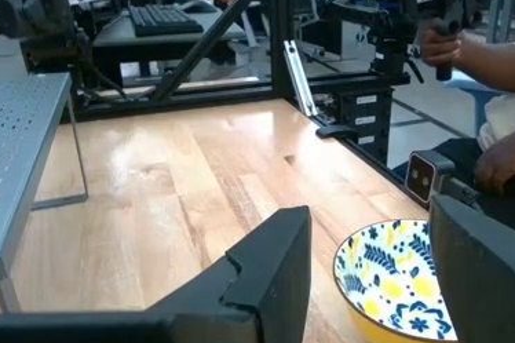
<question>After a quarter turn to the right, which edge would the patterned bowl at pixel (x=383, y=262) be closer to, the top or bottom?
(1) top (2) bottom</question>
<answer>2</answer>
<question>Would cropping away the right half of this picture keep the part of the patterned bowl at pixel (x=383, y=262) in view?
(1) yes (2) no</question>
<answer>2</answer>
